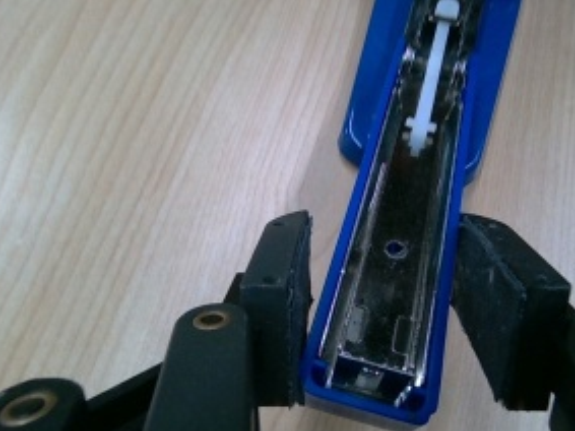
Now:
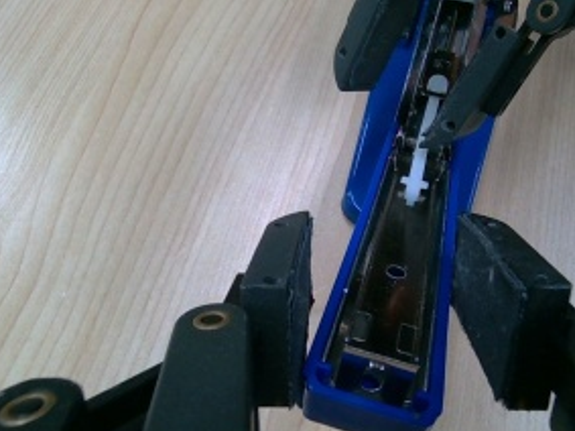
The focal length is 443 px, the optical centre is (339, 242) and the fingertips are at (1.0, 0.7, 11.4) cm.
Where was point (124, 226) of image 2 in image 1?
[91, 167]
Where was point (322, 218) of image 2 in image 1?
[316, 157]
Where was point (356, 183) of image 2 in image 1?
[356, 121]
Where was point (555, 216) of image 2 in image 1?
out of view
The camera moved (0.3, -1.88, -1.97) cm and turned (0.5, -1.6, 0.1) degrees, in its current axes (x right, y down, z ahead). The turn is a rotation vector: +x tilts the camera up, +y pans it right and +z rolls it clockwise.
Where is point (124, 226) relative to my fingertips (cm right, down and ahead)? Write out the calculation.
Match in image 1: (91, 167)
Lens distortion: small
With the camera's turn undone = (91, 167) rotated by (-0.5, 1.6, -0.1) degrees = (107, 172)
Shift in y = 172 - 226 = -54 px
Pixels from centre = 172 - 242 = -70 px
Depth = (focal length * move down - pixels from centre * move ahead) / shift = (443 * (-1.88) - (-70) * (-1.97)) / (-54) = (-832.84 - 137.9) / (-54) = -970.74 / (-54) = 18.0 cm
Right of the camera = (x - centre x) * depth / focal length = (124 - 339) * 18.0 / 443 = -8.7 cm
Down from the camera = (y - centre y) * depth / focal length = (226 - 242) * 18.0 / 443 = -0.7 cm
Offset = (right, down, depth) - fingertips = (-8.7, -0.7, 18.0) - (1.0, 0.7, 11.4) = (-9.7, -1.4, 6.6) cm
Would the fingertips close on that exact spot? no
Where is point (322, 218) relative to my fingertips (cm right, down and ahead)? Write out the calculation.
Match in image 1: (316, 157)
Lens distortion: small
With the camera's turn undone = (316, 157) rotated by (-0.5, 1.6, -0.1) degrees = (328, 161)
Shift in y = 161 - 218 = -57 px
Pixels from centre = 161 - 242 = -81 px
Depth = (focal length * move down - pixels from centre * move ahead) / shift = (443 * (-1.88) - (-81) * (-1.97)) / (-57) = (-832.84 - 159.57) / (-57) = -992.41 / (-57) = 17.4 cm
Right of the camera = (x - centre x) * depth / focal length = (322 - 339) * 17.4 / 443 = -0.7 cm
Down from the camera = (y - centre y) * depth / focal length = (218 - 242) * 17.4 / 443 = -0.9 cm
Offset = (right, down, depth) - fingertips = (-0.7, -0.9, 17.4) - (1.0, 0.7, 11.4) = (-1.7, -1.6, 6.0) cm
Would the fingertips close on that exact spot? no
